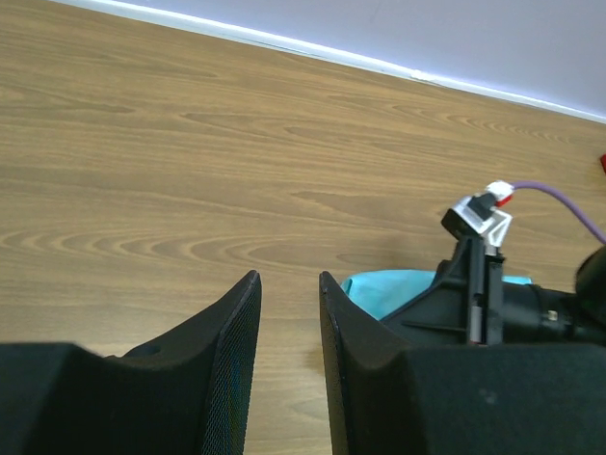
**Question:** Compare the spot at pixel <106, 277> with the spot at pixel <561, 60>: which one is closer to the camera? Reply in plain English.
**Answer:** That would be the spot at pixel <106, 277>.

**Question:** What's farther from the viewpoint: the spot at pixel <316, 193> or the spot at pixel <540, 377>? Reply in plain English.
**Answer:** The spot at pixel <316, 193> lies farther out.

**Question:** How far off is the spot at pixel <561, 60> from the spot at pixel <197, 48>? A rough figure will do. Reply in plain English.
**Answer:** About 22 in, straight-line.

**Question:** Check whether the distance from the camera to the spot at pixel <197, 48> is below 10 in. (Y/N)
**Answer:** N

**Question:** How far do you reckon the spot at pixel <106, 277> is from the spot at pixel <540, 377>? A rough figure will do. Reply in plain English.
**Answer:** About 14 in apart.

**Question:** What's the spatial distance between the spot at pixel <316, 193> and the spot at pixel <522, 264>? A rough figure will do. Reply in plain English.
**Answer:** Somewhere around 11 in.

